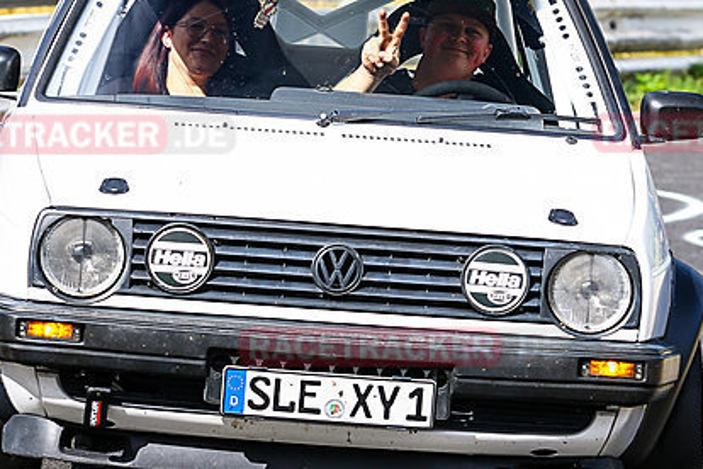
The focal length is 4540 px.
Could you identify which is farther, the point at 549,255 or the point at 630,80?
the point at 630,80

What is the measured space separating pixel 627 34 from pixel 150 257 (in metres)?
25.9

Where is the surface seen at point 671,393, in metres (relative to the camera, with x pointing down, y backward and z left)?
(0.39, -11.09, -0.78)

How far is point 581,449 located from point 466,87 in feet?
7.08

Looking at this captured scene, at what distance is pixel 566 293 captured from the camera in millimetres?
10896

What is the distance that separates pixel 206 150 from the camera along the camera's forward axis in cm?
1134

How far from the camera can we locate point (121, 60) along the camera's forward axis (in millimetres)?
12691

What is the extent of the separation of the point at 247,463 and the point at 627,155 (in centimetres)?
184

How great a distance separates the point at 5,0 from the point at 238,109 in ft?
48.0

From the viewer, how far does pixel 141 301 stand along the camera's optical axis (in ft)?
35.1

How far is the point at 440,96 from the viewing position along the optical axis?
12.8 meters

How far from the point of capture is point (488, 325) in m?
10.7

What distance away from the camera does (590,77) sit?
43.2 ft

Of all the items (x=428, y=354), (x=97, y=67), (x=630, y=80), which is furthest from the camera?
(x=630, y=80)

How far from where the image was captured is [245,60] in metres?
12.8

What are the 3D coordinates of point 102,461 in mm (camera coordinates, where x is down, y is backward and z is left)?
(535, -10750, 587)

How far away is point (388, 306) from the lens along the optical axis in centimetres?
1068

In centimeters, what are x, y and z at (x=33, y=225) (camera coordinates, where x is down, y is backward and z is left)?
(-2, -1086, 76)

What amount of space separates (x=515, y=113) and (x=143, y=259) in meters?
2.03

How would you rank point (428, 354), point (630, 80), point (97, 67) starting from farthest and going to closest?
point (630, 80) → point (97, 67) → point (428, 354)

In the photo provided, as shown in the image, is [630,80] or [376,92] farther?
[630,80]

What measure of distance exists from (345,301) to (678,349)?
908 mm

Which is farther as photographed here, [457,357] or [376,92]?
[376,92]
